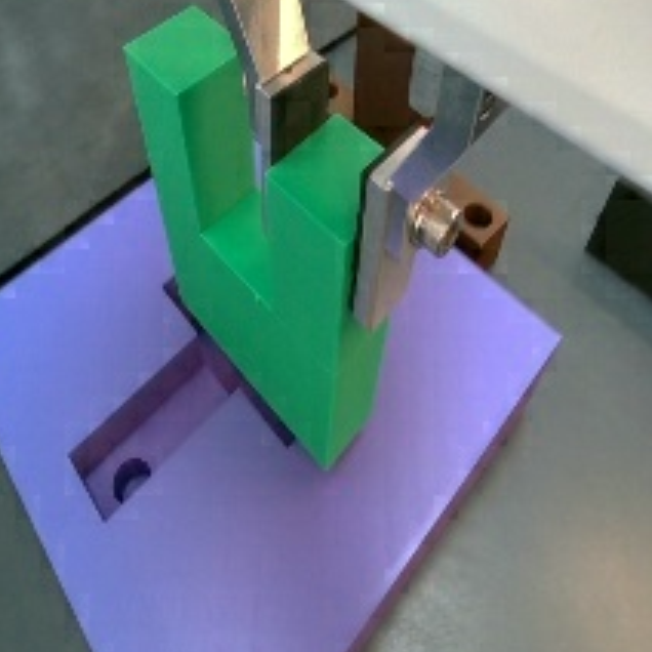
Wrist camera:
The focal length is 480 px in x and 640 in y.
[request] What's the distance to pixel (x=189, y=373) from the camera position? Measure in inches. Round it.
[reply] 10 inches.
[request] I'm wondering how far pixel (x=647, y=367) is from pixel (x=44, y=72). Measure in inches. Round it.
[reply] 17 inches.
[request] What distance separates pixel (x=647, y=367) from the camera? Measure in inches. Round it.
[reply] 12 inches.
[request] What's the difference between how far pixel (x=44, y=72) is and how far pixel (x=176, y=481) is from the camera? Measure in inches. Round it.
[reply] 5 inches.
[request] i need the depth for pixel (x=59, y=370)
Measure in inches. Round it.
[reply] 9 inches.
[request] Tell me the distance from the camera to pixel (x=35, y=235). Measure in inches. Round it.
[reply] 13 inches.
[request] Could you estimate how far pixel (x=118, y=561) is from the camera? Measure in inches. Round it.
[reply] 8 inches.
